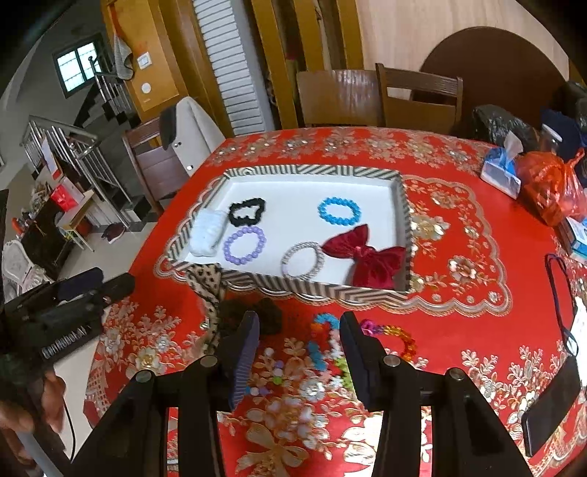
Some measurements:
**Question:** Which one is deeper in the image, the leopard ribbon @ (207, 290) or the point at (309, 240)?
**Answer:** The point at (309, 240)

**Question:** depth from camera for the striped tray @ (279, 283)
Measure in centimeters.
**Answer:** 25.4 centimeters

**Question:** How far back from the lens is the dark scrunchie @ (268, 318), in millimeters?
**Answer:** 246 millimeters

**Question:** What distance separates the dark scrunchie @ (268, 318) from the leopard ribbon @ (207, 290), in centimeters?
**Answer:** 7.7 centimeters

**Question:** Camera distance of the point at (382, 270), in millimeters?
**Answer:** 238 millimeters

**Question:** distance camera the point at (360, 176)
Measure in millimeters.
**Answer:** 357 millimeters

